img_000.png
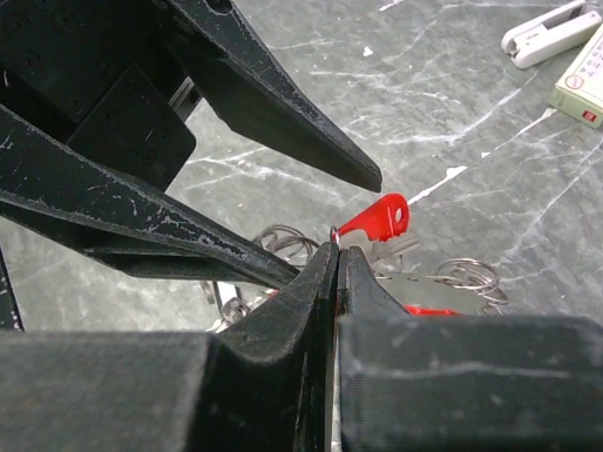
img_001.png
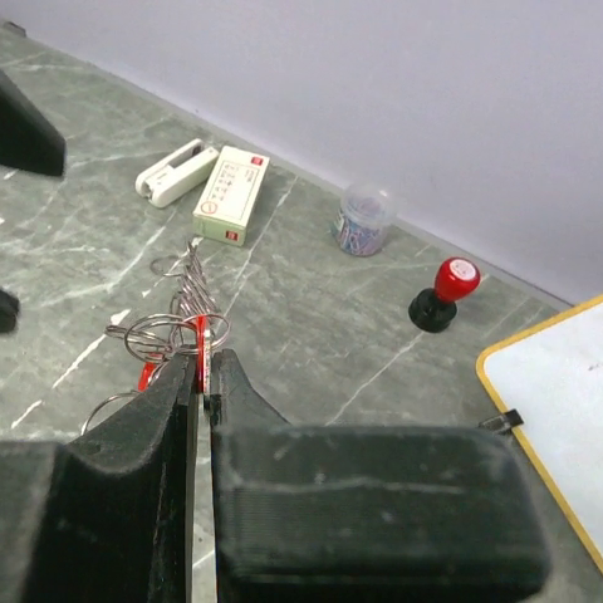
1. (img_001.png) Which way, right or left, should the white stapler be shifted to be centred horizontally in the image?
right
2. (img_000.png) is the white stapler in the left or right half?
right
